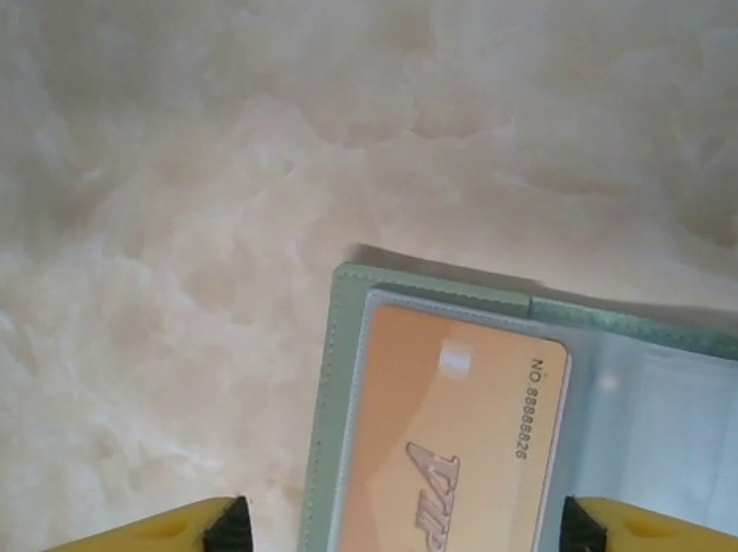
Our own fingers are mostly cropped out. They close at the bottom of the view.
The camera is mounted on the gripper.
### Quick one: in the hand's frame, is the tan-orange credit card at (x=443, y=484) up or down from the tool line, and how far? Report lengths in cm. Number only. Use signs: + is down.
4.3

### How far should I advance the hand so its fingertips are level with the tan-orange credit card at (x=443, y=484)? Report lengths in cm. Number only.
5.6

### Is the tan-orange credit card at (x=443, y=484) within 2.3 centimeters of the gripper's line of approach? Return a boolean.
False

